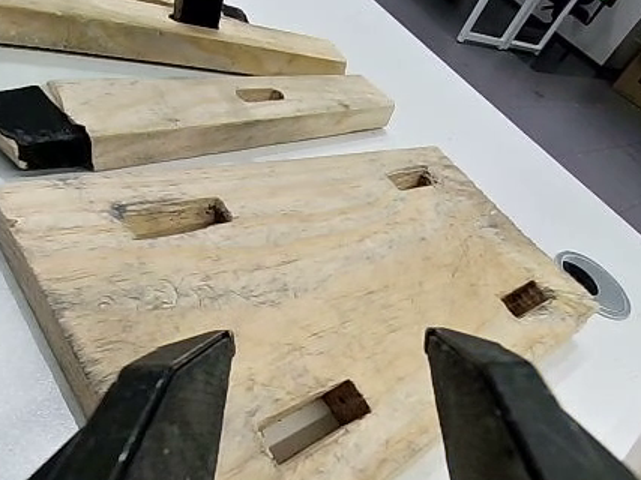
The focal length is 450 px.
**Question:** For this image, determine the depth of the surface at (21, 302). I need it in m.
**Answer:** I'd say 0.153 m.

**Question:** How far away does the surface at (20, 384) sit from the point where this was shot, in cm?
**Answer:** Looks like 13.3 cm.

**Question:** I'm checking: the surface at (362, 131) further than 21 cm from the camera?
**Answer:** yep

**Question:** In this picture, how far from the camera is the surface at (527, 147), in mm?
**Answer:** 442 mm, roughly.

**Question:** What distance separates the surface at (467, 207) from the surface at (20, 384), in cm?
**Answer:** ~22.6 cm

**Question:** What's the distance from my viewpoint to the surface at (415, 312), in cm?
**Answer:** Roughly 18.1 cm.

